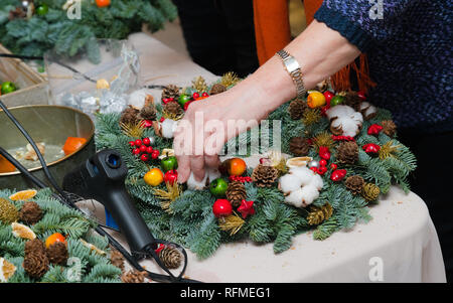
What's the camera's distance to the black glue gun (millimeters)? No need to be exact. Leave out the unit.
986
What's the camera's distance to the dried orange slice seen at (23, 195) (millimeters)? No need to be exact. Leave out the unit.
1007
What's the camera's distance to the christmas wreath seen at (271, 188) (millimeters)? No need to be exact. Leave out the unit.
1007
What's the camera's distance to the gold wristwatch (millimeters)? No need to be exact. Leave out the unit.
986
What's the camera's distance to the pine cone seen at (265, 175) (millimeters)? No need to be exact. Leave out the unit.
1004
